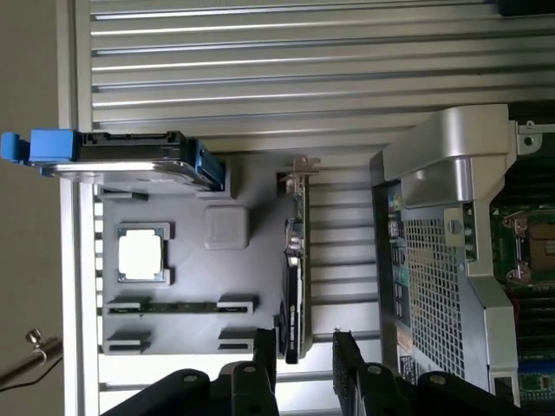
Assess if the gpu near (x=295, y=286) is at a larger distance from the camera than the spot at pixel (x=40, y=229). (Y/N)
N
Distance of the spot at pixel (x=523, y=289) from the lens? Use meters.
roughly 0.340 m
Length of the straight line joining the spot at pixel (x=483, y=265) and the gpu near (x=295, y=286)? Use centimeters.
roughly 13.6 cm
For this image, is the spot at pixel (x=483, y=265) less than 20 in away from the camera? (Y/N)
Y
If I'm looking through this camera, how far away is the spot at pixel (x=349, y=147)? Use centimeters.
roughly 37.0 cm
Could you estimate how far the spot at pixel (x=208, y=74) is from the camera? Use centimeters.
roughly 37.3 cm
